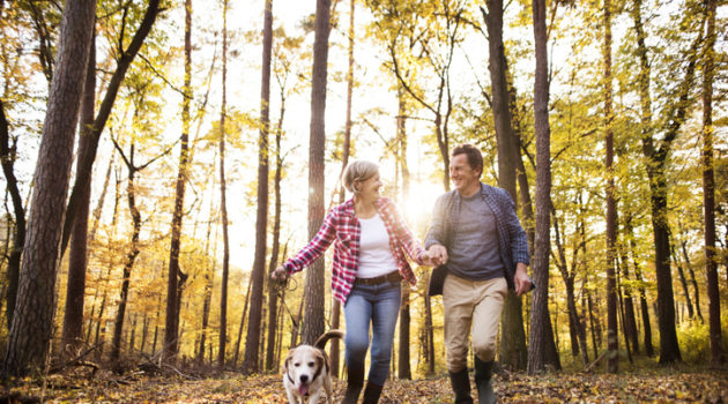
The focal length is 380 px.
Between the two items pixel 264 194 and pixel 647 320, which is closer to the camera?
pixel 264 194

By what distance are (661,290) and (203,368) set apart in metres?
14.7

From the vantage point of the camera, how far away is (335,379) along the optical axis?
26.1 ft

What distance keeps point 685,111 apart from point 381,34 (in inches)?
316

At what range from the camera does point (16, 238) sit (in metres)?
8.52

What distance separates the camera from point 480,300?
327cm

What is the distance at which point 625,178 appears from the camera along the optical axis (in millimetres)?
11180

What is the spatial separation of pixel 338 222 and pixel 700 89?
28.5 feet

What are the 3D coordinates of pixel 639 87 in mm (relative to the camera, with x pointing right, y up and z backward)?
(6967, 2907, -9586)

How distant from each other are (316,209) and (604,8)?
322 inches

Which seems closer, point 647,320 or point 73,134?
point 73,134

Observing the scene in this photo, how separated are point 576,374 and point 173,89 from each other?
1028cm

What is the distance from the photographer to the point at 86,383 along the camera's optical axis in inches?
218

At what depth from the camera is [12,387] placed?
428 centimetres

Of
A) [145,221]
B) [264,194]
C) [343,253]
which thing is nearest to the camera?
[343,253]

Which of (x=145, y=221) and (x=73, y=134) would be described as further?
(x=145, y=221)

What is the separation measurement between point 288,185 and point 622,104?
48.9 ft

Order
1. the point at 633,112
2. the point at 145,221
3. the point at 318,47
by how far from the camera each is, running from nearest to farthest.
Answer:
the point at 318,47, the point at 633,112, the point at 145,221

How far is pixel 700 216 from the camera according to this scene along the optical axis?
12.9m

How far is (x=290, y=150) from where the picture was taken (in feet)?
58.4

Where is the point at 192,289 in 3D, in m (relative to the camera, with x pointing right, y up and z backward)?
(-8.75, -4.45, -19.33)

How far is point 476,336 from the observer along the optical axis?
124 inches

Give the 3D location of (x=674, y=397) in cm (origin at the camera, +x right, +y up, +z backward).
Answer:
(274, -173, -335)
